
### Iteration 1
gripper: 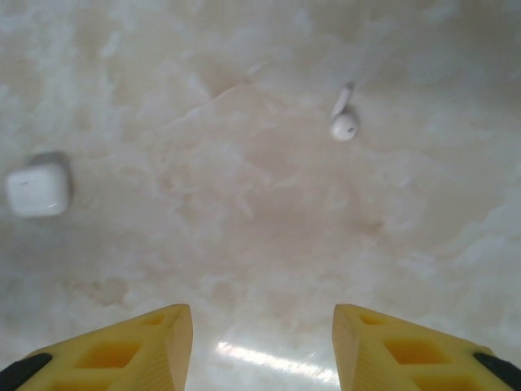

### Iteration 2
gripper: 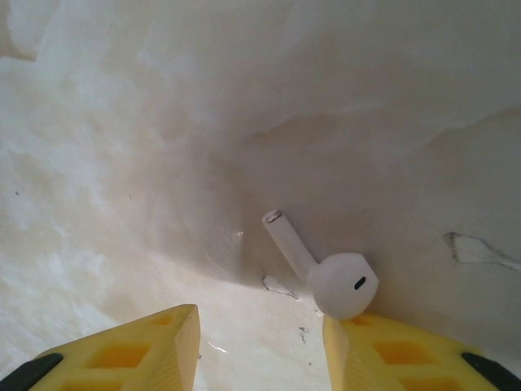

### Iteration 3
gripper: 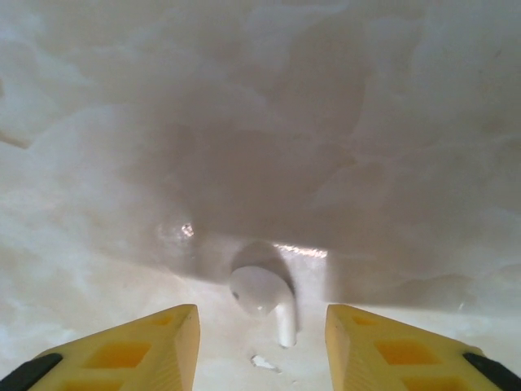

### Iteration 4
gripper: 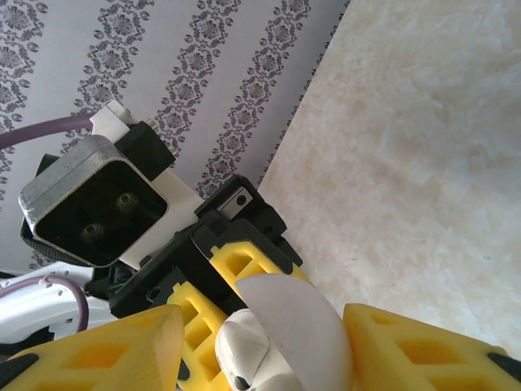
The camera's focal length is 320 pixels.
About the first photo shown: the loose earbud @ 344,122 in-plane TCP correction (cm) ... 5.2 right and 2.8 up
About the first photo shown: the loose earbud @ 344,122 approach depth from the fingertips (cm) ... 13.2
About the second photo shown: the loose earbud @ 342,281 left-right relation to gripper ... right
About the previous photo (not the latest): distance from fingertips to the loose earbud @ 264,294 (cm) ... 1.1
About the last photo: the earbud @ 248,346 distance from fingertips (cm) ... 1.0
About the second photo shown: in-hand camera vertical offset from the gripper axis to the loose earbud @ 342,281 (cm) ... 1.9 up
